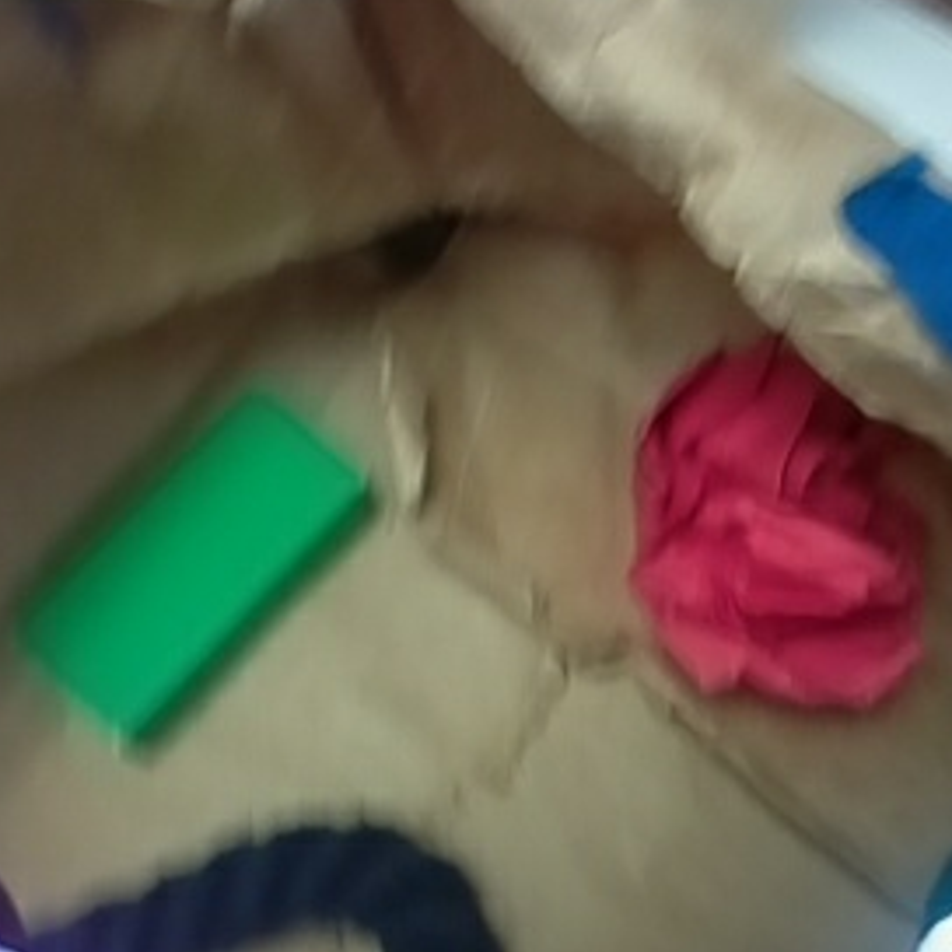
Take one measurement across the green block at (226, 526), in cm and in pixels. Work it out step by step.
Actual size ≈ 6.3 cm
Endpoints: (62, 692), (319, 434)
Apparent size = √((319 − 62)² + (692 − 434)²) = 364 px
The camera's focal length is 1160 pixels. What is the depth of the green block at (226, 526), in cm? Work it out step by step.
Depth = focal length × actual size / apparent size = 1160 × 6.3 / 364 = 20.1 cm
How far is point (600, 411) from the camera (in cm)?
22.2
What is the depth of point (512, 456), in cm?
21.6
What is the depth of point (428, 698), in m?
0.206
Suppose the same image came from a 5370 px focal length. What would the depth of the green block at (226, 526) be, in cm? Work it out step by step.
Depth = focal length × actual size / apparent size = 5370 × 6.3 / 364 = 92.9 cm
